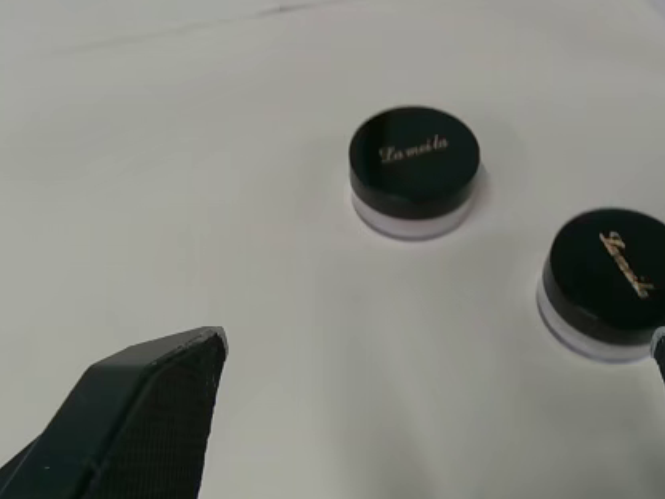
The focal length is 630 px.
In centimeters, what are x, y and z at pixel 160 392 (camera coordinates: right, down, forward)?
(-2.0, 1.7, 7.5)

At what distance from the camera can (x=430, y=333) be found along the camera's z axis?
8.85 inches

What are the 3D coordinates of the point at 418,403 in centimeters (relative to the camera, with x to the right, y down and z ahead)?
(2.9, 5.2, 20.9)

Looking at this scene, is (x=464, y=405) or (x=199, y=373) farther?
(x=464, y=405)

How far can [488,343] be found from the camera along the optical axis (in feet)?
0.72

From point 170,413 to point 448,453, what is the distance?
0.14 meters

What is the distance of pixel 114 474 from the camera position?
0.207 feet

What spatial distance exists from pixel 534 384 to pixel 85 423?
17.3 centimetres

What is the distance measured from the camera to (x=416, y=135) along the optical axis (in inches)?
9.98

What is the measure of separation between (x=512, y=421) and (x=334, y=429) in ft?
0.19

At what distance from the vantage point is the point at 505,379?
0.689 ft

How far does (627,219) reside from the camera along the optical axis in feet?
0.72

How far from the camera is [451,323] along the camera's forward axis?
227 millimetres

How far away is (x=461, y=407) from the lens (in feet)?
0.68

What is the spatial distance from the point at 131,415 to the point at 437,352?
0.16 metres

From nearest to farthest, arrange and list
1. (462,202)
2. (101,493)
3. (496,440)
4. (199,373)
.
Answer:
(101,493)
(199,373)
(496,440)
(462,202)

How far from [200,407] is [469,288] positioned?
163 millimetres

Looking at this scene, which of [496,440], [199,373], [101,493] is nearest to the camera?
[101,493]

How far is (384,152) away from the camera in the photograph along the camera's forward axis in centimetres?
25.1

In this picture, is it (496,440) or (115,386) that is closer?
(115,386)

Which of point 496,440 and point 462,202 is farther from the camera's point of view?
point 462,202

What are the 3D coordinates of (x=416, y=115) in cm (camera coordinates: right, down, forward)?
(3.4, -5.4, 26.0)
